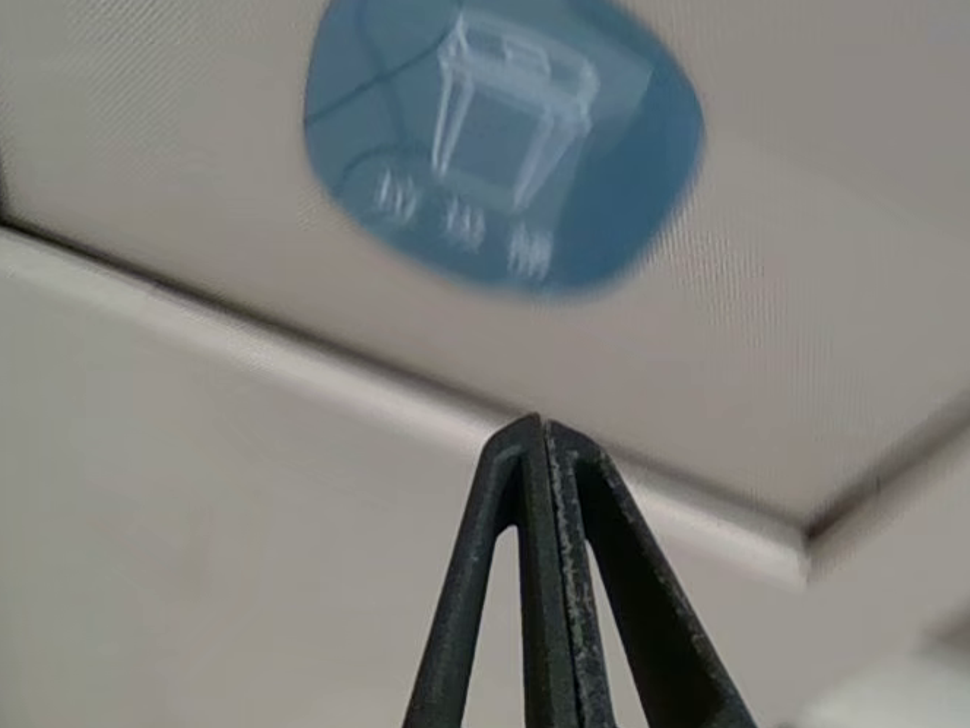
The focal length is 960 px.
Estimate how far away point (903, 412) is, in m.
0.27
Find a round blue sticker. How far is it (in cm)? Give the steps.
Position in the image: (501, 108)
Endpoints: (315, 39), (679, 201)
Apparent size = √((679 − 315)² + (201 − 39)²) = 398 px
Real size ≈ 9.2 cm
Depth = focal length × real size / apparent size = 960 × 9.2 / 398 = 22.2 cm
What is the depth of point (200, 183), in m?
0.26
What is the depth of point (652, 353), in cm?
27.1
